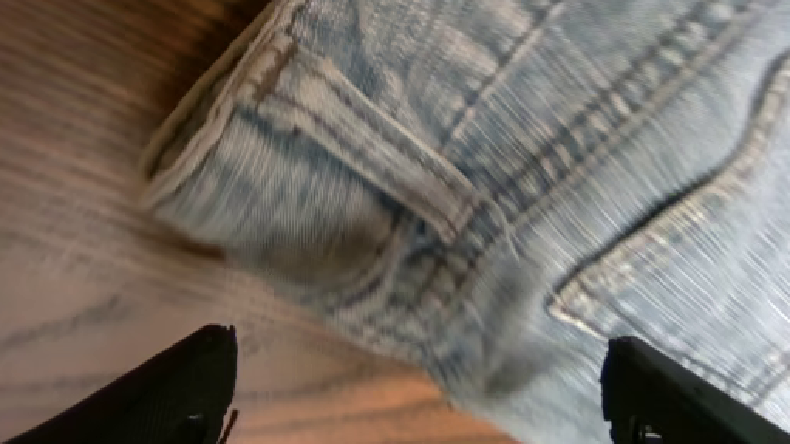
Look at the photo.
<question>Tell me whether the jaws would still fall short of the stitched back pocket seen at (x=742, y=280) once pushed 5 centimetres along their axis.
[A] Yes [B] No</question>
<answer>[A]</answer>
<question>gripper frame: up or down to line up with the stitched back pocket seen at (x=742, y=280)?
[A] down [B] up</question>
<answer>[A]</answer>
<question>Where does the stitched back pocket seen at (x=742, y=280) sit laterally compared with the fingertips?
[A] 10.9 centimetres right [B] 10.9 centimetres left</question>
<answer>[A]</answer>
